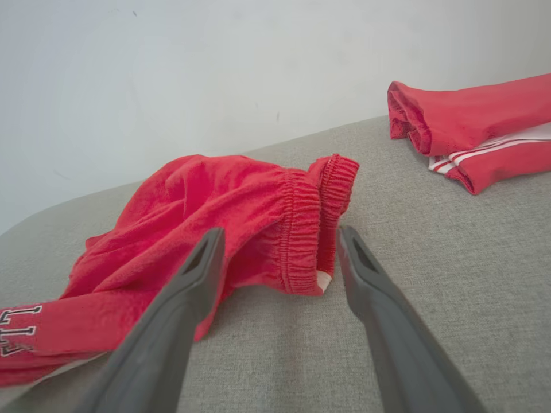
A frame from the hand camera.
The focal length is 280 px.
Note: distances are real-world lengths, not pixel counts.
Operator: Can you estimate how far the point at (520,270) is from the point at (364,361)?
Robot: 10.3 cm.
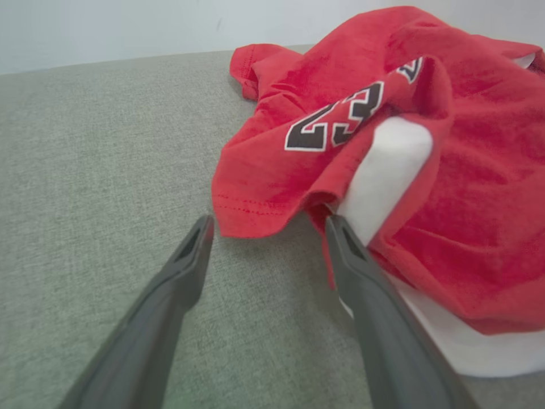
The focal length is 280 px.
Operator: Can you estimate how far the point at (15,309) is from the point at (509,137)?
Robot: 24.3 cm.
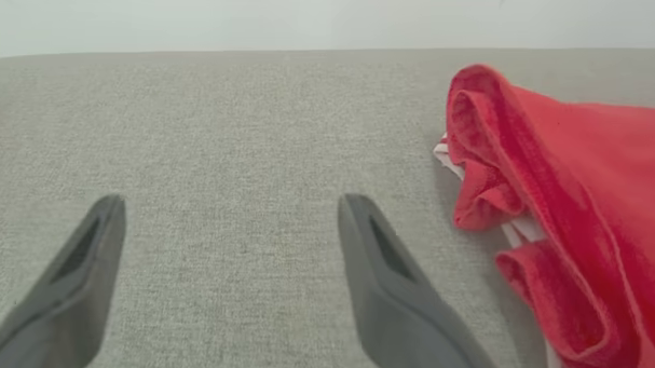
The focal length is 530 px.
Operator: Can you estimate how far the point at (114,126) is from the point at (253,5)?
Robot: 34.1 cm.
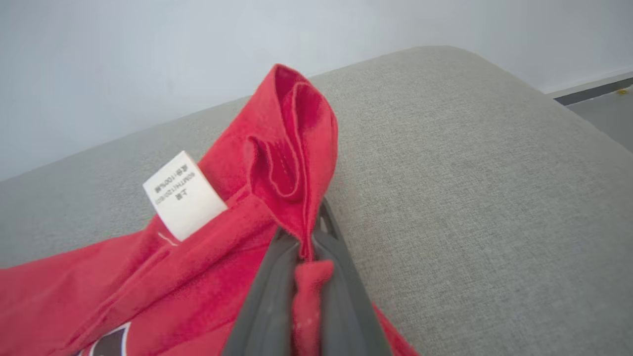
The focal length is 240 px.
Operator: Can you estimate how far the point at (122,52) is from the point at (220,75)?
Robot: 16.1 cm.
